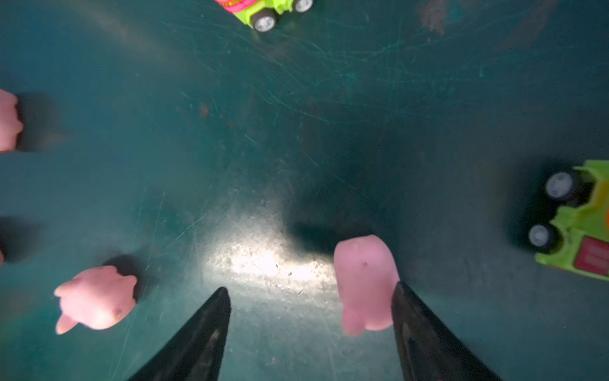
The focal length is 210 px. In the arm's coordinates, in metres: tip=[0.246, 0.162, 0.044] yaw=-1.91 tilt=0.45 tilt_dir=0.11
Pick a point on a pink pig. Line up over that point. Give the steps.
Pink pig: at (364, 265)
Going straight down, the gripper lands at: (315, 260)
Error right in the picture ≈ 0.027 m
Error up in the picture ≈ 0.011 m, after correcting for the viewing angle (in raw pixels, the point is below the landing spot)
Picture right, in the arm's axes = (cos(yaw), sin(yaw)) = (cos(-1.91), sin(-1.91)) = (-0.333, -0.943)
Picture up, in the arm's axes = (-sin(yaw), cos(yaw)) = (0.943, -0.333)
Move = error right × picture right + error up × picture up = 0.027 × (-0.333, -0.943) + 0.011 × (0.943, -0.333) = (0.001, -0.029) m
New position = tip + move = (0.246, 0.162) + (0.001, -0.029) = (0.247, 0.133) m
Length of the move = √(0.001² + (-0.029)²) = 0.029 m
Lined up before the move (within 0.02 m)? 0.029 ≥ 0.02, so no
